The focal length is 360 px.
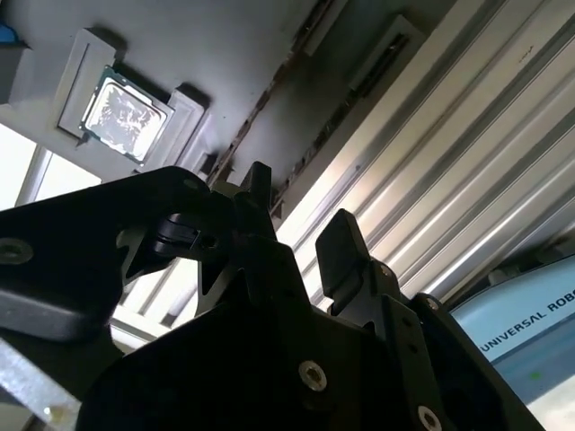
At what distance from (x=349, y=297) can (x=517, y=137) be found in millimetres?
158

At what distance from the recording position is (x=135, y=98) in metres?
0.174

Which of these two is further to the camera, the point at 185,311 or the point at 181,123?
the point at 185,311

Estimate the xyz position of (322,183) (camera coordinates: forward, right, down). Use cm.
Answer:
(21.4, 2.1, -1.9)

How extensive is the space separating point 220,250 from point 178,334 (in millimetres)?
38

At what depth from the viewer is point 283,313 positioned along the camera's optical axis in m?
0.073

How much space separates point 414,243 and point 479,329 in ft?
0.222

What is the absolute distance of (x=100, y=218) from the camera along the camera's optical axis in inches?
3.17

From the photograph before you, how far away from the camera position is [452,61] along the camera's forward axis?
18.3 centimetres

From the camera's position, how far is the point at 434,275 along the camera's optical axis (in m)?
0.247

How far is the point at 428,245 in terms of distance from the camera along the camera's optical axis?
0.236 meters

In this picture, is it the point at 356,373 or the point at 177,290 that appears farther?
the point at 177,290

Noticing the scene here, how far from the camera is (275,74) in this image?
0.178 meters

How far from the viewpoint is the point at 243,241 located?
9.8cm

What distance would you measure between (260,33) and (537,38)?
0.140 m

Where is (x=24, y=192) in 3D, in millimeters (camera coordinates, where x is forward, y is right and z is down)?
(218, -162, -14)

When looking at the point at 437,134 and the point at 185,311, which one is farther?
the point at 185,311

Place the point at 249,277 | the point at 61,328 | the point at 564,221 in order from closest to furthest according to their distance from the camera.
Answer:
the point at 61,328, the point at 249,277, the point at 564,221

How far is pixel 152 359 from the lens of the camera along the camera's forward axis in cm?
6.2

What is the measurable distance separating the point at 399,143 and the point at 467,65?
5.1cm

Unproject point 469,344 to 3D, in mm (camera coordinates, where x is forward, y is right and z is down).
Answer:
(97, 50, 36)

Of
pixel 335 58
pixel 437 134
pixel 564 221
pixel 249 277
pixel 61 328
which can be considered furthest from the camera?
pixel 564 221

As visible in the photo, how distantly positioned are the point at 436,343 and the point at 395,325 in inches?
0.80
